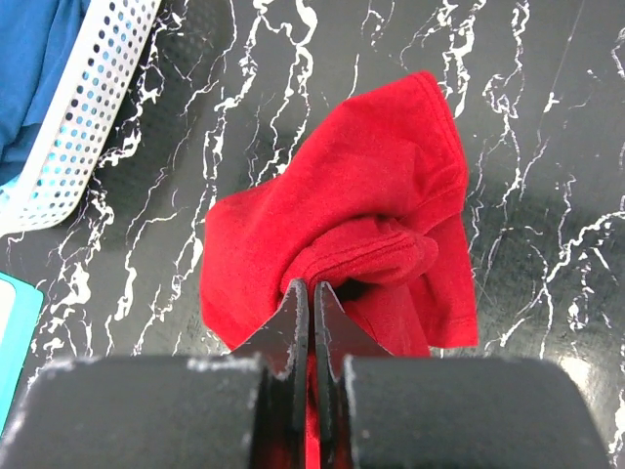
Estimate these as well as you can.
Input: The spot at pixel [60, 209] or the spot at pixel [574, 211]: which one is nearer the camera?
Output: the spot at pixel [574, 211]
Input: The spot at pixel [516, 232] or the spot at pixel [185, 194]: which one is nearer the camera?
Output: the spot at pixel [516, 232]
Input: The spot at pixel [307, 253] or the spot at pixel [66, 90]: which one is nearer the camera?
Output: the spot at pixel [307, 253]
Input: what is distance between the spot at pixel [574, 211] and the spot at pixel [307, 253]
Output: 24.9 cm
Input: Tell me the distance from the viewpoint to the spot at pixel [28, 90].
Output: 29.3 cm
